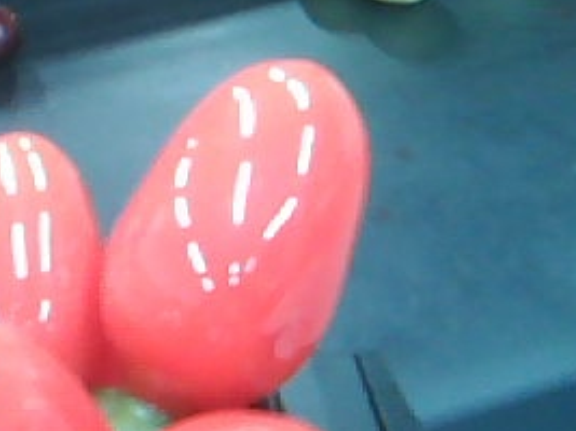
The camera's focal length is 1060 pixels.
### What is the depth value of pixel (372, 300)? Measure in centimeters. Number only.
71.3

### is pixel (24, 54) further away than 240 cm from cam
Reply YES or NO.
NO.

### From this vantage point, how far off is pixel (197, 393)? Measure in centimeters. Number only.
11.2

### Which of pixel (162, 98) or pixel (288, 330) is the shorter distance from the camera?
pixel (288, 330)

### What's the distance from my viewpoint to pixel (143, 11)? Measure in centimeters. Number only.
107.7

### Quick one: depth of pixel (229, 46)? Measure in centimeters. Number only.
100.8

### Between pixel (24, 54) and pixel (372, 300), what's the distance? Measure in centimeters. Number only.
47.5

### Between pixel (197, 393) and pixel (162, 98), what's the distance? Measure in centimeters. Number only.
83.6

